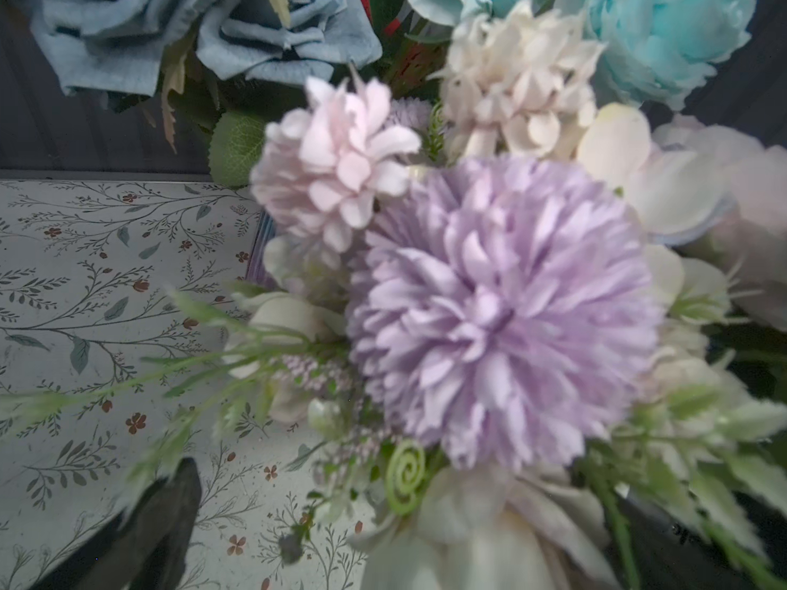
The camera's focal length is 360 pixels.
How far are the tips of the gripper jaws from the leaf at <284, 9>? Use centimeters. approximately 13.8 centimeters
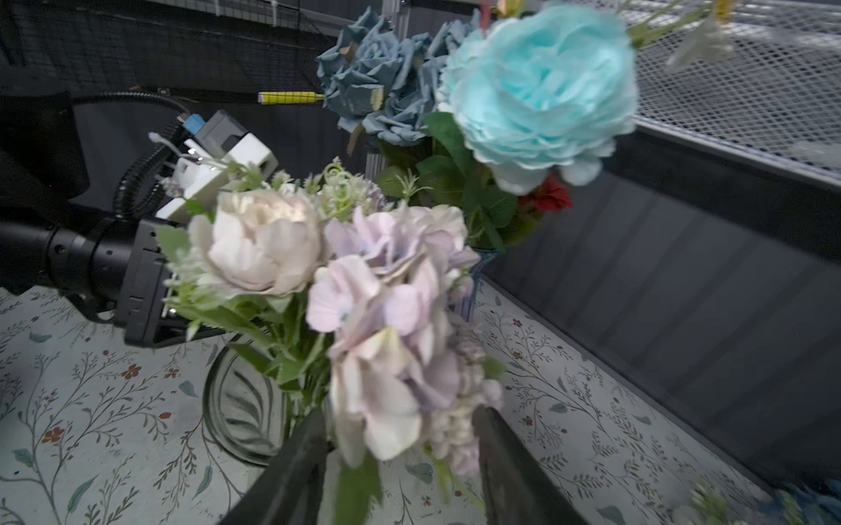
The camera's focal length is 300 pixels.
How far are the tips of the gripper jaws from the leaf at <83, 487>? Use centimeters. approximately 39.2 centimeters
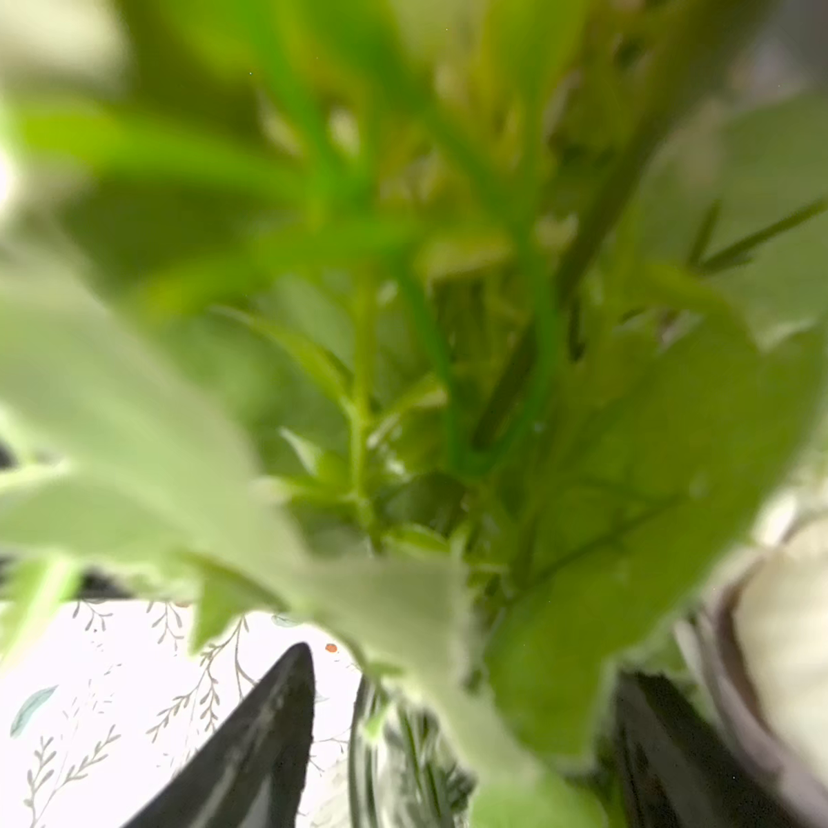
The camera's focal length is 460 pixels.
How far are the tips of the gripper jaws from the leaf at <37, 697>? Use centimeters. approximately 29.8 centimeters
